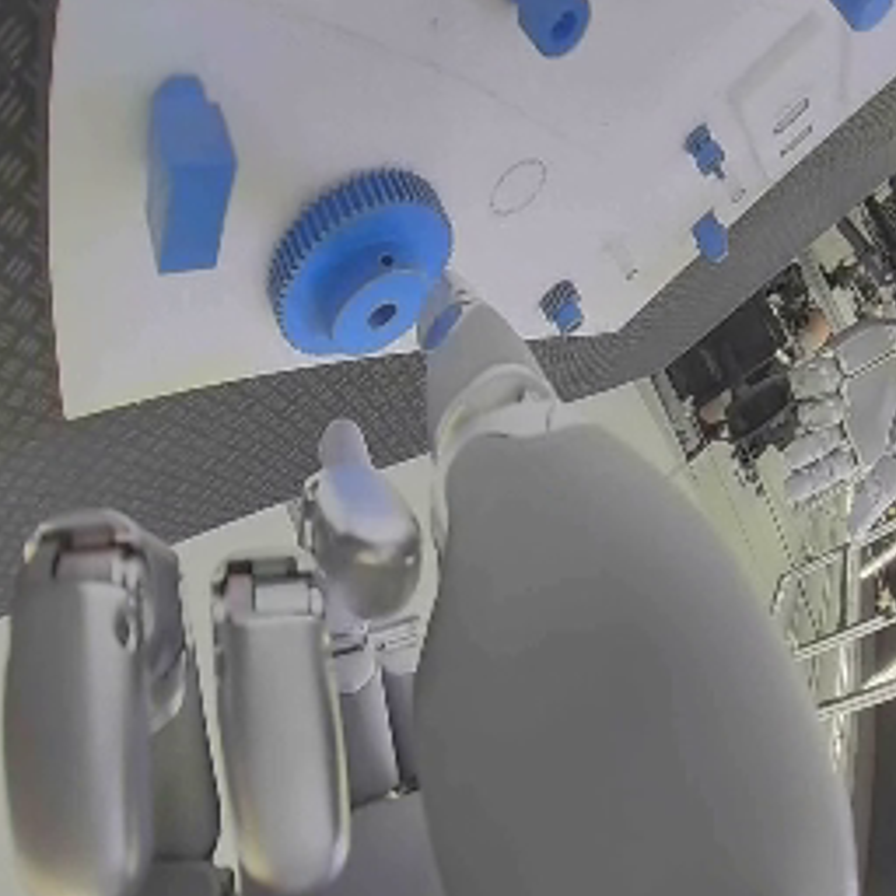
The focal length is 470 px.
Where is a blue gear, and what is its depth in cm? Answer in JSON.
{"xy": [358, 264], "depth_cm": 12.3}
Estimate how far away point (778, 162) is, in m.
0.23
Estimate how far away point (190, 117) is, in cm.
6.4
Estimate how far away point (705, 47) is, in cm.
13.0
